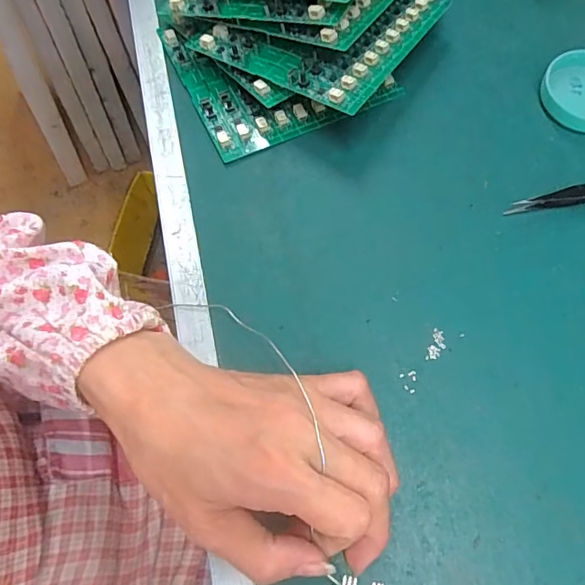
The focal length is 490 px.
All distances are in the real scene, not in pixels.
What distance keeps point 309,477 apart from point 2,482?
18.8 cm

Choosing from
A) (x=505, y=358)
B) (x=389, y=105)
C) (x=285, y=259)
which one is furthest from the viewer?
(x=389, y=105)

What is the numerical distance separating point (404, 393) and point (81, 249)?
0.660 feet

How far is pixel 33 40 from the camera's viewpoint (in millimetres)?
908

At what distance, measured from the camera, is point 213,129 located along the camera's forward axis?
34.0 centimetres

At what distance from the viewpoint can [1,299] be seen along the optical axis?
0.264 meters

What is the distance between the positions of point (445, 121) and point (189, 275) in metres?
0.206

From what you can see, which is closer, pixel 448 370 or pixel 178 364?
pixel 178 364

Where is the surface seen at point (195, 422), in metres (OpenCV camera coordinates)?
(-0.040, 0.055, 0.219)

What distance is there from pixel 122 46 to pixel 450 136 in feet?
2.685

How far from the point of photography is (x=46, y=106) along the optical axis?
1034 mm

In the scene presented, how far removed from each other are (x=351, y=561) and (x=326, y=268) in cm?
15.7

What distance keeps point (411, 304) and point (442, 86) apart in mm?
175

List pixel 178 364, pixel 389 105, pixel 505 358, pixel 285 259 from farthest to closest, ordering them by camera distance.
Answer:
1. pixel 389 105
2. pixel 285 259
3. pixel 505 358
4. pixel 178 364

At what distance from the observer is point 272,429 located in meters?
0.212

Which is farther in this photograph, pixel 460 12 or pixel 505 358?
pixel 460 12

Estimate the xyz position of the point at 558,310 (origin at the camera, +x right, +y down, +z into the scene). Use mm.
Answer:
(162, 11, 281)

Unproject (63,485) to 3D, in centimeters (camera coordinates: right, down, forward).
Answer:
(-14.8, 12.7, 34.9)

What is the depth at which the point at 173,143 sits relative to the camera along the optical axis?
34.1 cm

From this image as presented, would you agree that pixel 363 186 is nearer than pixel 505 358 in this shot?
No

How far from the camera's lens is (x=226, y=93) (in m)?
0.347

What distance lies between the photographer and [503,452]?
25.4 centimetres

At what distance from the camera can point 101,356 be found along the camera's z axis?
242 millimetres
